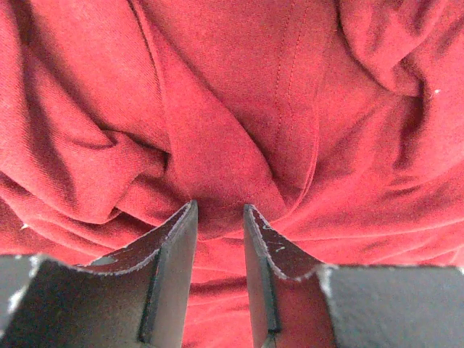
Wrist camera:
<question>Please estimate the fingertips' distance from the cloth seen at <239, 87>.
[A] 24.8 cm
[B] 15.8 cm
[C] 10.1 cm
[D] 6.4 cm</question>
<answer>D</answer>
